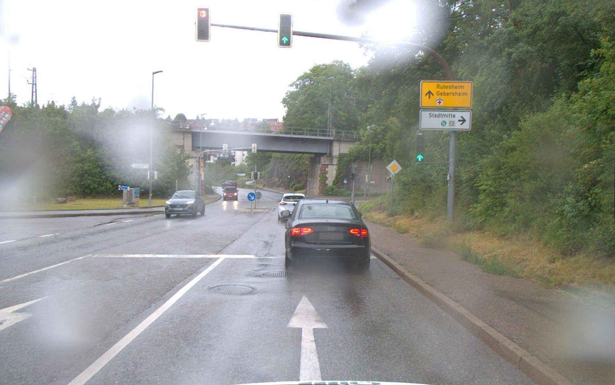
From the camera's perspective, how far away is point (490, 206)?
15.2 metres

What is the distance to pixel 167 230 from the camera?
20230mm

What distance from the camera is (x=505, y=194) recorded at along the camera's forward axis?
13888 millimetres

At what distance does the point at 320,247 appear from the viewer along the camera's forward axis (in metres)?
9.68

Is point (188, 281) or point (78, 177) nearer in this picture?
point (188, 281)

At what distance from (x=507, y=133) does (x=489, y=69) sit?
1.98m

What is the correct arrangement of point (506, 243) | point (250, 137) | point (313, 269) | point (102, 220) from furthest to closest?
point (250, 137), point (102, 220), point (506, 243), point (313, 269)

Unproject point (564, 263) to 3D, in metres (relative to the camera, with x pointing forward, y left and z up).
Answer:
(9.25, -4.50, -1.26)

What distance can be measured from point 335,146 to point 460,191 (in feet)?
191

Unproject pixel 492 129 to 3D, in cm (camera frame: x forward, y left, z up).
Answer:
(1637, -570, 181)

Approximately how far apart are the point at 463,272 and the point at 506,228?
4429 mm

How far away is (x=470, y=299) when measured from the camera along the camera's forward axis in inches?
281

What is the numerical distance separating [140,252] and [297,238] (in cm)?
519

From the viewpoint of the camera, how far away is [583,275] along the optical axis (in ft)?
27.2

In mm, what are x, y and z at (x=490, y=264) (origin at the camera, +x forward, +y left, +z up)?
(10455, -3600, -1446)

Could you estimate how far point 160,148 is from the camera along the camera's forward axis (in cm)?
6017

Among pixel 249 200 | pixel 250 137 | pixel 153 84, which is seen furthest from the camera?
pixel 250 137

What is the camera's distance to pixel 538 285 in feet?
28.7

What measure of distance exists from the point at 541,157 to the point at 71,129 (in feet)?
177

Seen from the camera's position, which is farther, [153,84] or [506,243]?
[153,84]

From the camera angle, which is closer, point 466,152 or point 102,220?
point 466,152

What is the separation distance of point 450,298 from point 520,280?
274 cm

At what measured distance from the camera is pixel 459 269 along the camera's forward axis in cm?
1005
